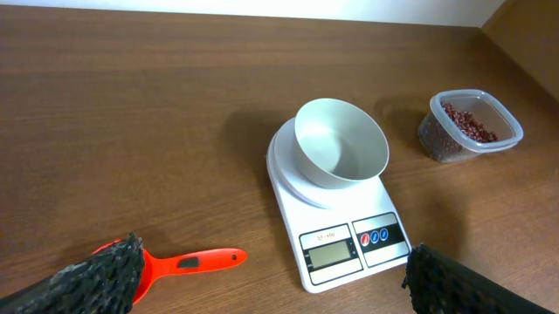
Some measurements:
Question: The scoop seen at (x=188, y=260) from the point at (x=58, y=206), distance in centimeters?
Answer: 14.8 cm.

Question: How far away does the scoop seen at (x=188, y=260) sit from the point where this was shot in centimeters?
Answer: 27.7 cm.

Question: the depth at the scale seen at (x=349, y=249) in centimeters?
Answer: 33.1 cm.

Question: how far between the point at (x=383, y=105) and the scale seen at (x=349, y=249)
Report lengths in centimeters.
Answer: 31.0 cm.

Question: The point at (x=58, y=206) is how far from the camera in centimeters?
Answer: 28.9 cm.

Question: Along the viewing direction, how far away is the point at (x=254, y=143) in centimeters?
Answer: 40.1 cm.

